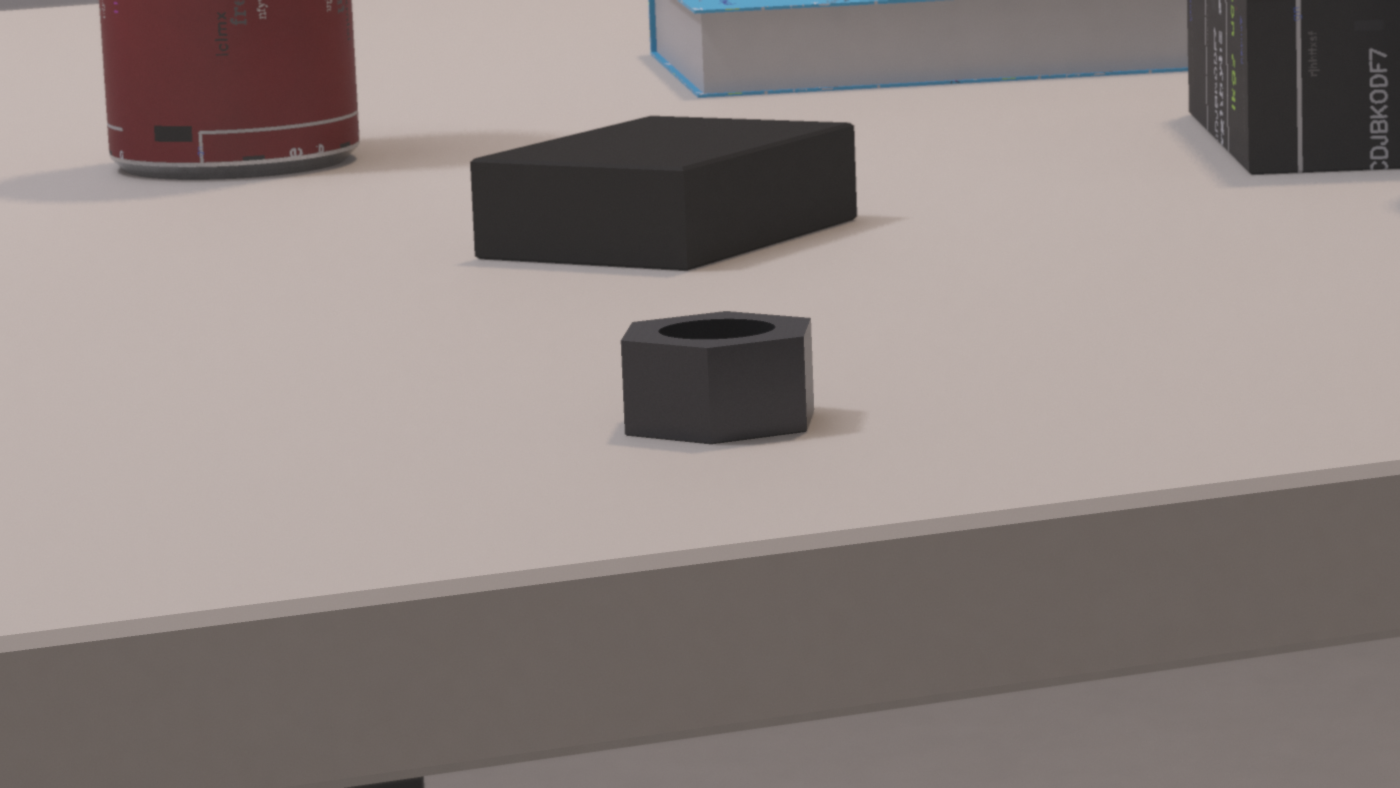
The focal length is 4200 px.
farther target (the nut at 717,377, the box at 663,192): the box
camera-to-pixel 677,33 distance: 1275 mm
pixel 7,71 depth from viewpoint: 1362 mm
